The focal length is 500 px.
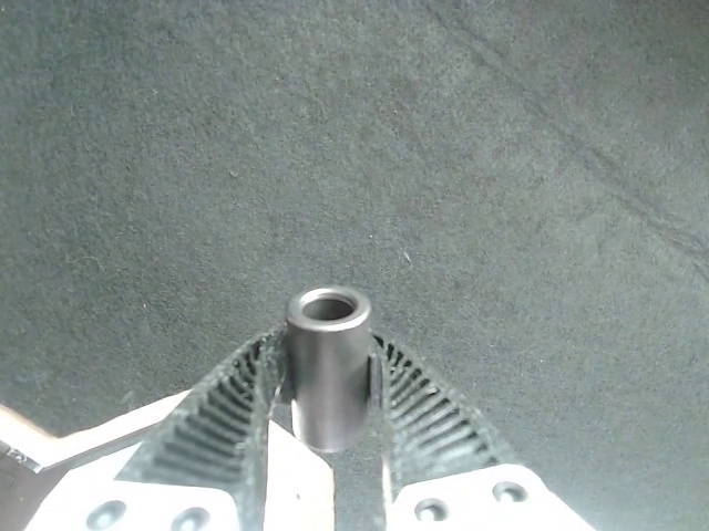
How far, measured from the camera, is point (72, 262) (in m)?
0.215

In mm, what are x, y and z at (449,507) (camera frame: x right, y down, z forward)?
(12, 36, 75)

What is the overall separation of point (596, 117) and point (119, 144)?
237mm

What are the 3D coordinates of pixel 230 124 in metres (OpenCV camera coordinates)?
(-0.062, -0.064, 0.228)

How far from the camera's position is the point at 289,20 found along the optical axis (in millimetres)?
232

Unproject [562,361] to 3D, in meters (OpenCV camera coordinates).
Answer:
(0.104, 0.051, 0.266)

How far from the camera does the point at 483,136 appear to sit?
0.255 metres

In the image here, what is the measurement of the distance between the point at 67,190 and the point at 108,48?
64mm

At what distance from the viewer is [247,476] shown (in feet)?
0.276

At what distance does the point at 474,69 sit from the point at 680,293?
0.171 metres

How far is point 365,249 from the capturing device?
0.243 meters

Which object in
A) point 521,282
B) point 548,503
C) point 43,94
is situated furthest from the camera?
point 521,282

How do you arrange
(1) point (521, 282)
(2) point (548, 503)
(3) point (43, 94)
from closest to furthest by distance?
(2) point (548, 503) → (3) point (43, 94) → (1) point (521, 282)

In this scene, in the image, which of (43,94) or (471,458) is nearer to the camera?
(471,458)

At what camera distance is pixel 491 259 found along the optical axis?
0.257 m

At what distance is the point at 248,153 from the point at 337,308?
130mm

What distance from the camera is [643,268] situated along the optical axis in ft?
0.906

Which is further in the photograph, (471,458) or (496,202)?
(496,202)

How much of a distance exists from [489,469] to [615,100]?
0.824 ft

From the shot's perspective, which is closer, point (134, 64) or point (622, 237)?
point (134, 64)

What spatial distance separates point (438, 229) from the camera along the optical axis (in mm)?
251

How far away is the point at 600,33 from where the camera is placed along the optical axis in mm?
267

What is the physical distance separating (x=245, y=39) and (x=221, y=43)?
0.036 ft
